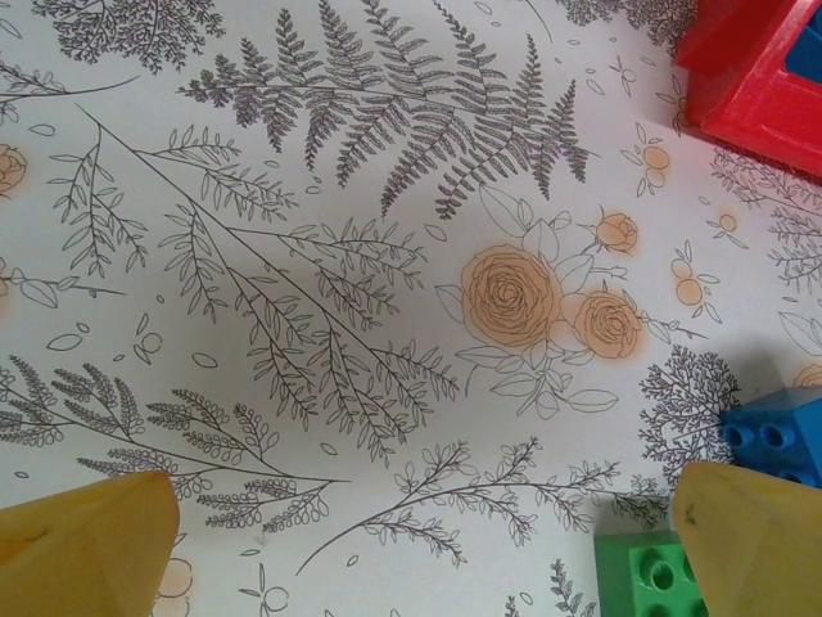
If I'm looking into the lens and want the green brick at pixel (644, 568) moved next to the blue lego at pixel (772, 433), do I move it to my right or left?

Left

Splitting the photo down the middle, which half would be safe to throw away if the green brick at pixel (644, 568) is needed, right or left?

Left

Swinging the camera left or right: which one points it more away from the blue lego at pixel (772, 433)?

Left

